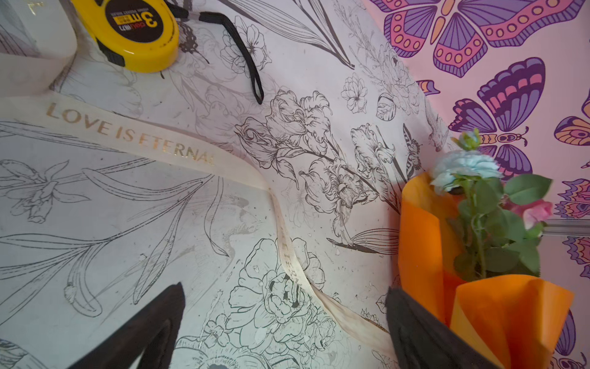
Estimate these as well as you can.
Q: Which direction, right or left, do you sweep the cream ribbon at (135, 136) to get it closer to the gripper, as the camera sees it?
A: right
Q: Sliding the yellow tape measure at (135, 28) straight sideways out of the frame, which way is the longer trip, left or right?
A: right
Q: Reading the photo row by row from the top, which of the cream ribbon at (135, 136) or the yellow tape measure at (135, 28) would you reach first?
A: the yellow tape measure
